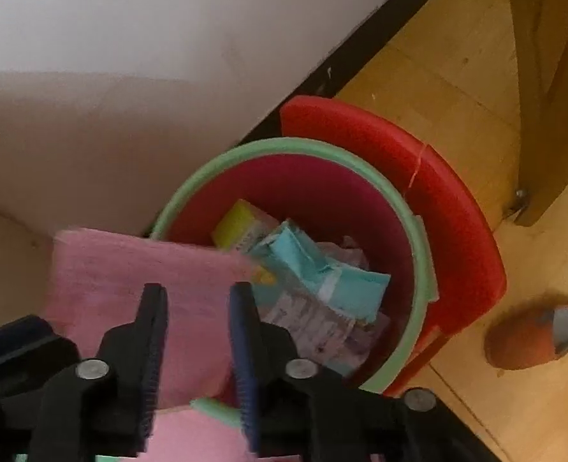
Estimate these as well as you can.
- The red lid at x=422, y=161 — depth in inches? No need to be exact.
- 12 inches
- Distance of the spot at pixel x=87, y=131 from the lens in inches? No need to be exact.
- 20 inches
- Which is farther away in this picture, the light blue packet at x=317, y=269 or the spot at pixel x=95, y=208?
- the spot at pixel x=95, y=208
